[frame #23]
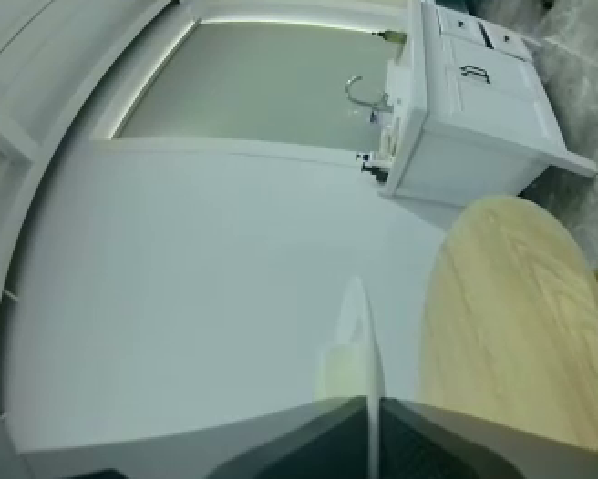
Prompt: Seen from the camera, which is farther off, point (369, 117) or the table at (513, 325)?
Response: point (369, 117)

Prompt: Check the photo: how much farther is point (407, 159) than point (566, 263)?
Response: approx. 78.0 centimeters

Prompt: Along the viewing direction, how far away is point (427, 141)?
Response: approx. 86.5 centimeters

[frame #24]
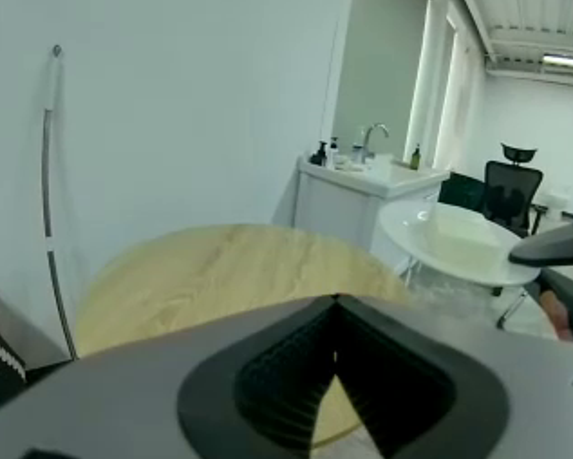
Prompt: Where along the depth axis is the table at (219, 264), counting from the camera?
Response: approx. 58.3 centimeters

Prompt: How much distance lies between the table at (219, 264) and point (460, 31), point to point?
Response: approx. 389.8 centimeters

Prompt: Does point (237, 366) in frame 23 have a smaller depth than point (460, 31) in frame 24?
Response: yes

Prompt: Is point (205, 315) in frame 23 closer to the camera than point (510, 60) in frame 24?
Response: yes

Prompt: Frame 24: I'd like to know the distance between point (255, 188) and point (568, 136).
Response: approx. 508.6 centimeters

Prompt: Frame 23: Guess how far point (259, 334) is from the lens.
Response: approx. 105.8 centimeters

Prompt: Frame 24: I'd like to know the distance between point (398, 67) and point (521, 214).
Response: approx. 163.9 centimeters

